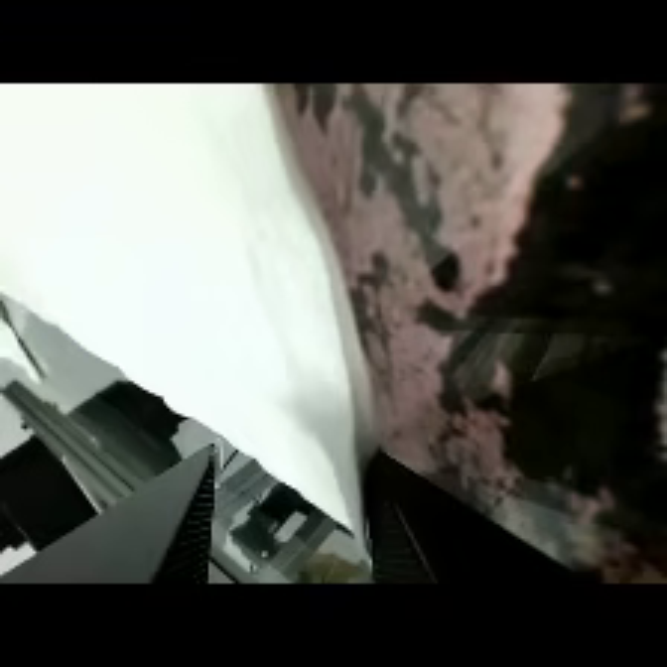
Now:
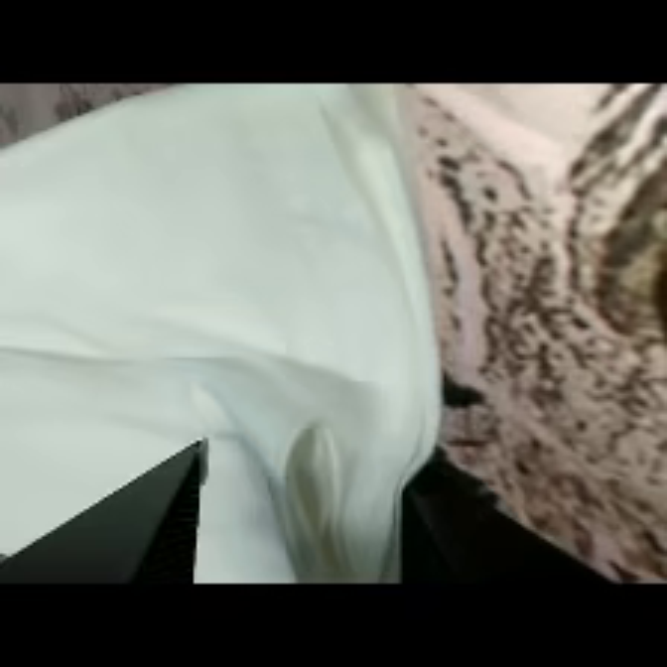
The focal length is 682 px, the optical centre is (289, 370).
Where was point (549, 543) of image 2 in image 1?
on the gripper
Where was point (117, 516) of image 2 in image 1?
on the gripper
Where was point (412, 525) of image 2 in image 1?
on the gripper
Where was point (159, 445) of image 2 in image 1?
out of view
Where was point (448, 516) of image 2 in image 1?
on the gripper
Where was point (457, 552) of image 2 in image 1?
on the gripper
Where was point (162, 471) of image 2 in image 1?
on the gripper
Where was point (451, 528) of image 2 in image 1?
on the gripper
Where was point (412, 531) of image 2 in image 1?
on the gripper
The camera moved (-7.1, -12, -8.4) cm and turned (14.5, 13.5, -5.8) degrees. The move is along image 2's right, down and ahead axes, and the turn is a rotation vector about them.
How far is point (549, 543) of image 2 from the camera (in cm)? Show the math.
Same point in image 1: it moves with the camera, so can't triangulate
Depth ≈ 13.5 cm
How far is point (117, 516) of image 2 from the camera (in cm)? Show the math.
Same point in image 1: it moves with the camera, so can't triangulate
Depth ≈ 14.4 cm
